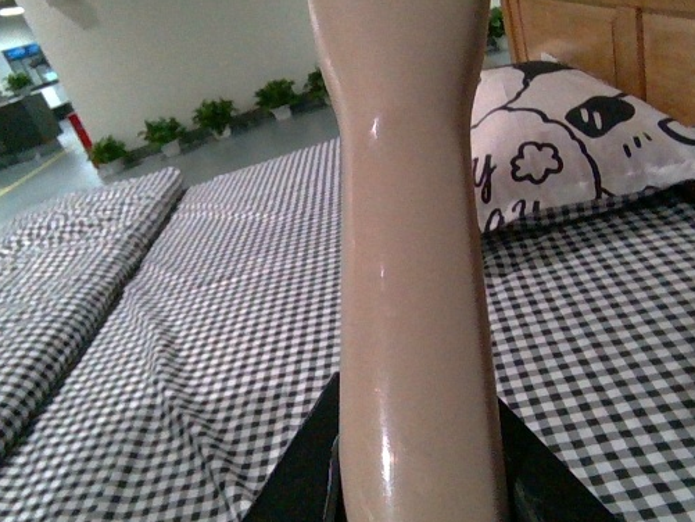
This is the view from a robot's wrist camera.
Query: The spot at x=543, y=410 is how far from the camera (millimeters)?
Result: 534
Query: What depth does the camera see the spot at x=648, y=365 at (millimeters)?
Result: 538
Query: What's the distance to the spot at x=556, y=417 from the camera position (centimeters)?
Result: 52.3
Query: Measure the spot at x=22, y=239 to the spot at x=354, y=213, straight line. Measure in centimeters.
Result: 150.0
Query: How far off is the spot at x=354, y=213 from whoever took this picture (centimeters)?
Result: 9.4
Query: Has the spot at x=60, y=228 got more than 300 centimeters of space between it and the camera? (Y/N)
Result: N
